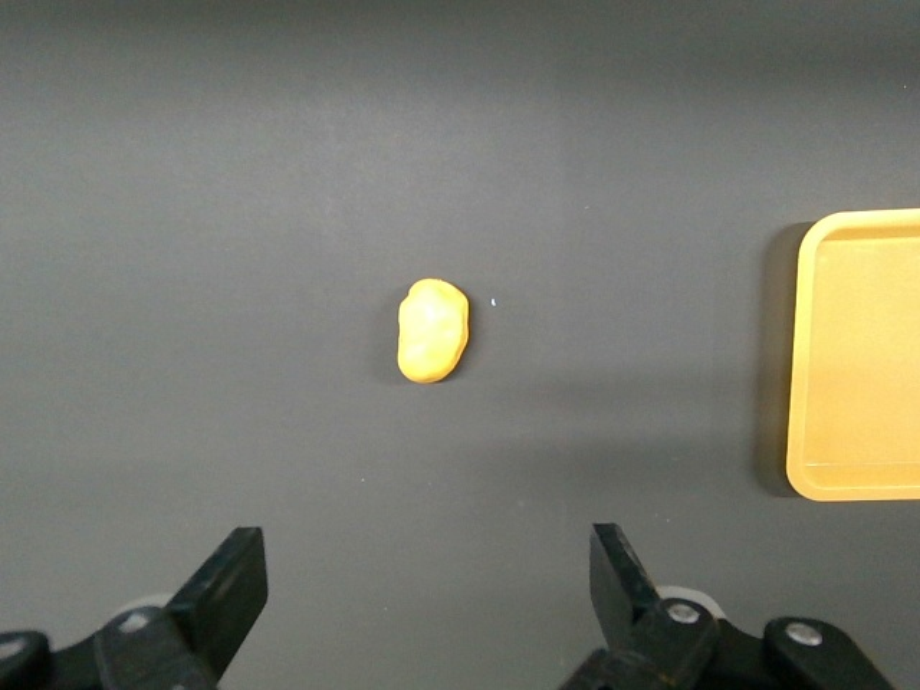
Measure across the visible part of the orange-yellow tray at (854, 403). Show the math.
True size ~ 26.1 cm
Edges: (853, 213), (853, 499)
Size in the image = 499 - 213 = 286 px
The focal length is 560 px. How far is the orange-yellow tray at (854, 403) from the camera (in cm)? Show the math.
Depth = focal length * true size / size in the image = 560 * 26.1 / 286 = 51.1 cm
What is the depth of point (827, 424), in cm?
52.5
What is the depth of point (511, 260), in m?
0.52
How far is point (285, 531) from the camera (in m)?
0.57
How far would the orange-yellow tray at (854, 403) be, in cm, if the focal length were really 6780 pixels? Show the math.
Depth = focal length * true size / size in the image = 6780 * 26.1 / 286 = 618.7 cm
